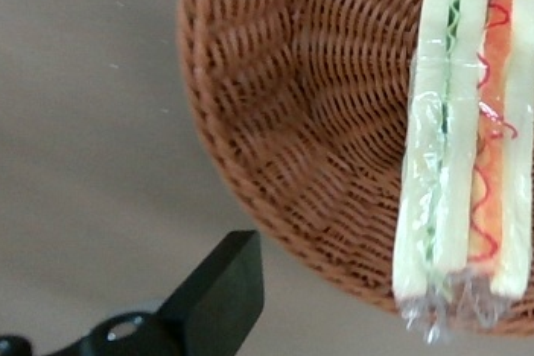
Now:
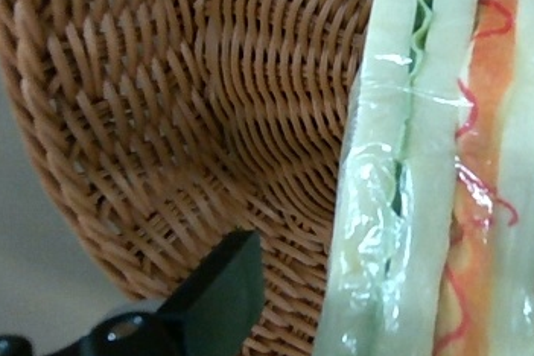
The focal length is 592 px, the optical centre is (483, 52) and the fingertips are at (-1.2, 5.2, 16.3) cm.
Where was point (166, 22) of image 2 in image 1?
[275, 29]
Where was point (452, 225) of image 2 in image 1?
[477, 140]
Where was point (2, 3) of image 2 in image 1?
[187, 20]
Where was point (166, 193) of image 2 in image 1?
[277, 149]
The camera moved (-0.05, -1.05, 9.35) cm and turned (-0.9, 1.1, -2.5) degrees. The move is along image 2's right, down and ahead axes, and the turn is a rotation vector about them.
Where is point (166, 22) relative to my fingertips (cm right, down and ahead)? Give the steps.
Match in image 1: (275, 29)
Lens distortion: small
Without the rotation = (275, 29) rotated by (0.9, -1.1, 2.5) degrees = (263, 10)
Disparity in x = 263 − 166 = 97 px
Pixels from centre = 263 − 483 = -220 px
Depth = (focal length × move right − pixels from centre × move ahead) ÷ disparity = (592 × (-0.05) − (-220) × 9.35) ÷ 97 = (-29.6 − (-2057)) ÷ 97 = 2027.4 ÷ 97 = 20.9 cm
Right of the camera = (x − centre x) × depth ÷ focal length = (166 − 483) × 20.9 ÷ 592 = -11.2 cm
Down from the camera = (y − centre y) × depth ÷ focal length = (22 − 52) × 20.9 ÷ 592 = -1.1 cm
From the fingertips = (right, down, depth) − fingertips = (-11.2, -1.1, 20.9) − (-1.2, 5.2, 16.3) = (-10.0, -6.3, 4.6) cm
Between the fingers? no
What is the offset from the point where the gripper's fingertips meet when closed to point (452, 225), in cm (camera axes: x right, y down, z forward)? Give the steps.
Match in image 1: (477, 140)
Lens distortion: small
Without the rotation = (477, 140) rotated by (0.9, -1.1, 2.5) degrees = (462, 130)
Disparity in y = 130 − 225 = -95 px
Pixels from centre = 130 − 52 = 78 px
Depth = (focal length × move down − pixels from centre × move ahead) ÷ disparity = (592 × (-1.05) − 78 × 9.35) ÷ (-95) = (-621.6 − 729.3) ÷ (-95) = -1350.9 ÷ (-95) = 14.2 cm
Right of the camera = (x − centre x) × depth ÷ focal length = (452 − 483) × 14.2 ÷ 592 = -0.7 cm
Down from the camera = (y − centre y) × depth ÷ focal length = (225 − 52) × 14.2 ÷ 592 = 4.1 cm
From the fingertips = (right, down, depth) − fingertips = (-0.7, 4.1, 14.2) − (-1.2, 5.2, 16.3) = (0.5, -1.1, -2.1) cm
Between the fingers? maybe
